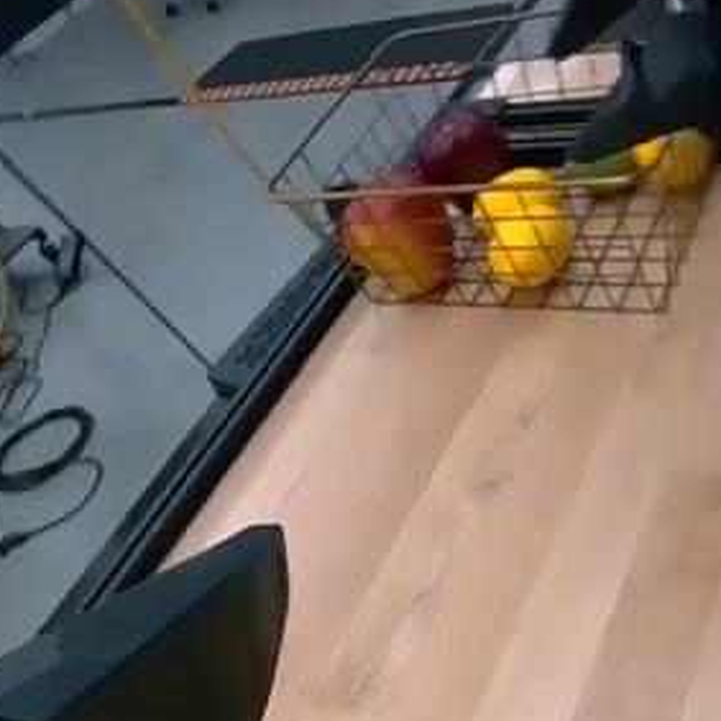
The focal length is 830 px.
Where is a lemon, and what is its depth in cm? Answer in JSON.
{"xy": [533, 239], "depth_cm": 57.9}
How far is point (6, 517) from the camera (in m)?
2.050
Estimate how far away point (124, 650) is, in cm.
7.1
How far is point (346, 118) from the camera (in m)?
3.088
